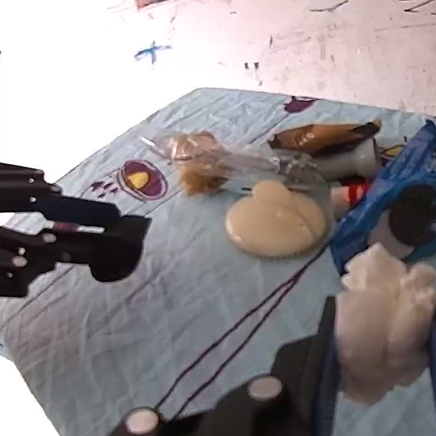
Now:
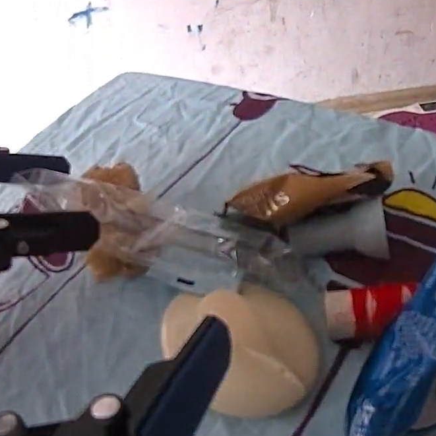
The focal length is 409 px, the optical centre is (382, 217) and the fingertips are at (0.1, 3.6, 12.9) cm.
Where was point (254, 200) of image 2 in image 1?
[291, 135]
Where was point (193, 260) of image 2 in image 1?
[252, 172]
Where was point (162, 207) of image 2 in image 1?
[233, 148]
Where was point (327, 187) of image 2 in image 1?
[338, 130]
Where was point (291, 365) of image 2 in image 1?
[307, 222]
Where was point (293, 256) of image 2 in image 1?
[315, 170]
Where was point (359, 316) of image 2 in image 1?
[352, 198]
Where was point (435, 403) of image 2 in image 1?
[390, 234]
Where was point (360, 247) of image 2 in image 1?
[360, 171]
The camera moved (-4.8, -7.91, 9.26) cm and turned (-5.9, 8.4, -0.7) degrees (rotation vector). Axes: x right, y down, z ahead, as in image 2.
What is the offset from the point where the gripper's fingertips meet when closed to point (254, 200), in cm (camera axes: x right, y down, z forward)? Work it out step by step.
Match in image 1: (291, 135)
Lens distortion: small
With the camera's turn undone = (291, 135) rotated by (5.9, -8.4, 0.7) degrees = (223, 84)
Shift in y = 84 - 200 = -116 px
Pixels from centre = 84 - 217 = -133 px
Depth = (focal length · move down - pixels from centre · move ahead) / shift = (409 · (-7.91) - (-133) · 9.26) / (-116) = (-3235.19 - (-1231.58)) / (-116) = -2003.61 / (-116) = 17.3 cm
Right of the camera ≈ -5.6 cm
Down from the camera ≈ -0.7 cm
Offset = (right, down, depth) - fingertips = (-5.6, -0.7, 17.3) - (0.1, 3.6, 12.9) = (-5.7, -4.3, 4.4) cm
Would closing now pinch that exact spot? no
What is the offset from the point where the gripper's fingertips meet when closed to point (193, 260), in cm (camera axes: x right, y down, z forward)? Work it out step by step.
Match in image 1: (252, 172)
Lens distortion: significant, but it mostly cancels in the depth
With the camera's turn undone = (252, 172) rotated by (5.9, -8.4, 0.7) degrees = (180, 122)
Shift in y = 122 - 260 = -138 px
Pixels from centre = 122 - 217 = -95 px
Depth = (focal length · move down - pixels from centre · move ahead) / shift = (409 · (-7.91) - (-95) · 9.26) / (-138) = (-3235.19 - (-879.7)) / (-138) = -2355.49 / (-138) = 17.1 cm
Right of the camera ≈ -8.6 cm
Down from the camera ≈ 2.0 cm
Offset = (right, down, depth) - fingertips = (-8.6, 2.0, 17.1) - (0.1, 3.6, 12.9) = (-8.7, -1.6, 4.2) cm
Would closing now pinch that exact spot? no
